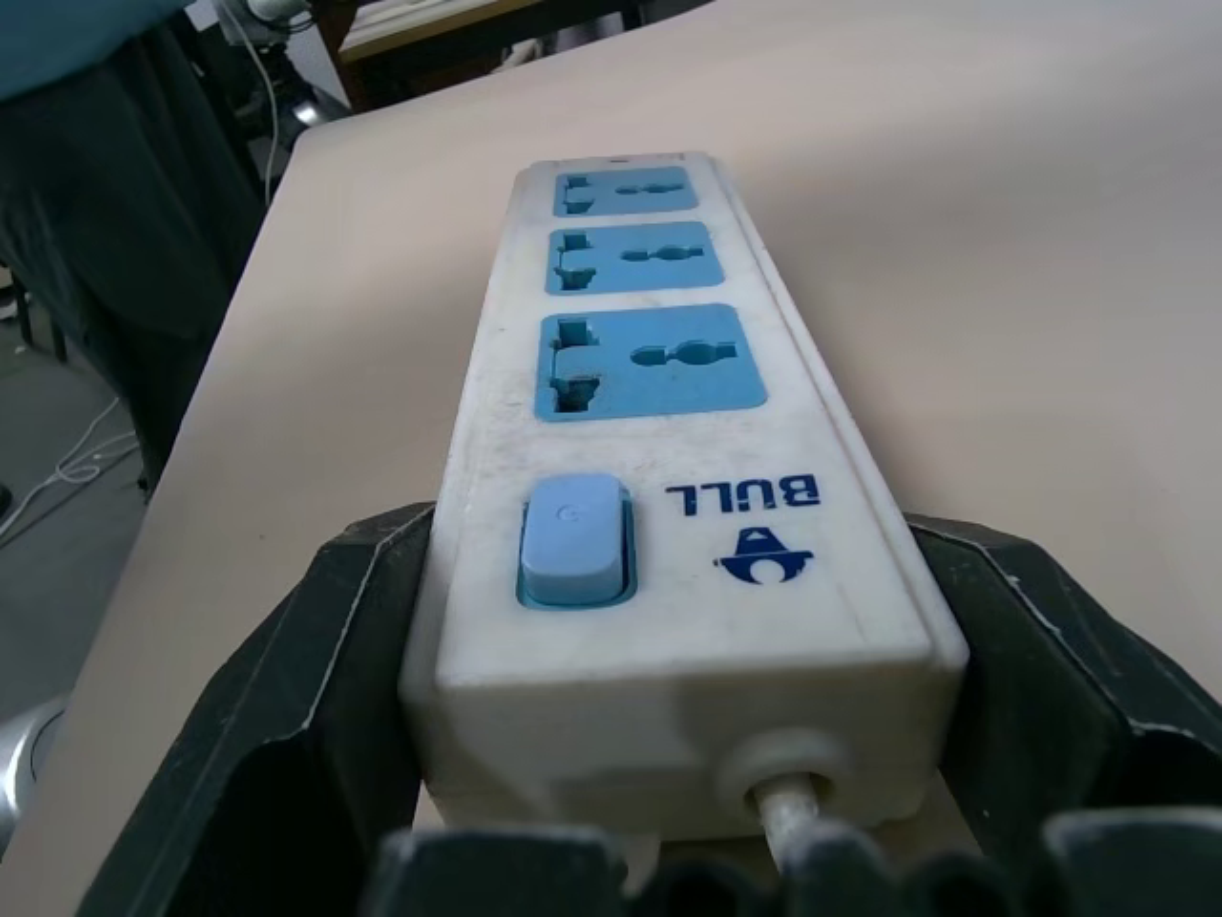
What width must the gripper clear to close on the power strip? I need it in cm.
5.3
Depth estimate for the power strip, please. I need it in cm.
9.0
